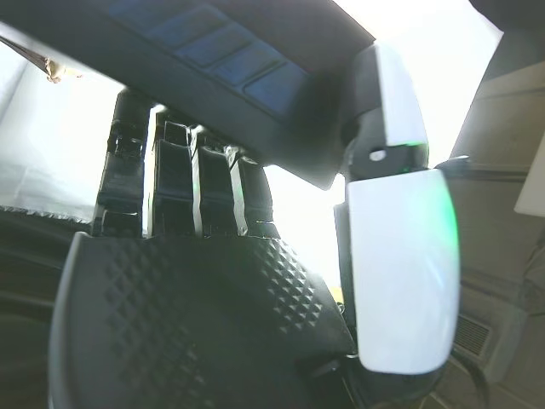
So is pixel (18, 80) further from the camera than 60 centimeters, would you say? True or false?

false

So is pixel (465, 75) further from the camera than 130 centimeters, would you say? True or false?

false

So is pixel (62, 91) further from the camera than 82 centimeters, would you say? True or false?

false

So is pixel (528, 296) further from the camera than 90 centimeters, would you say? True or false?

true

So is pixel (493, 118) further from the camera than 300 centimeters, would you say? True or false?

false

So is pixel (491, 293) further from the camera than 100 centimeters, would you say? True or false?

true

